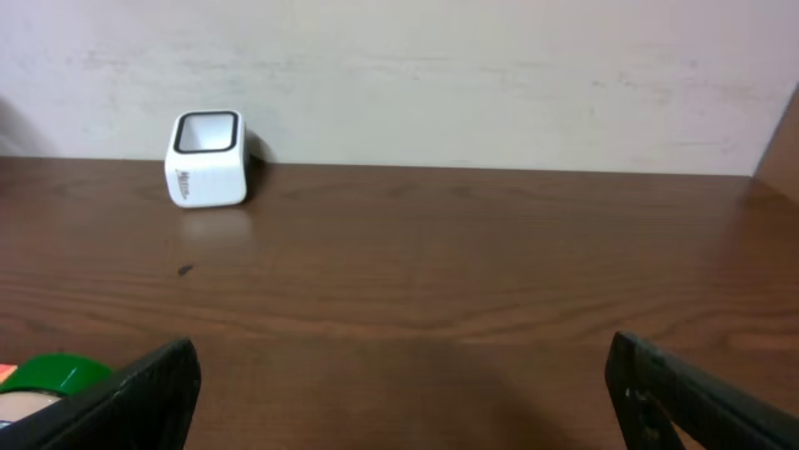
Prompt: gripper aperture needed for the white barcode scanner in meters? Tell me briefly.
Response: The white barcode scanner: about 0.089 meters.

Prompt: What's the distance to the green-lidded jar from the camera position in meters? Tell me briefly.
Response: I'd estimate 0.209 meters.

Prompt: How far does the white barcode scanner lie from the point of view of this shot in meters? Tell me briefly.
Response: Maybe 0.476 meters.

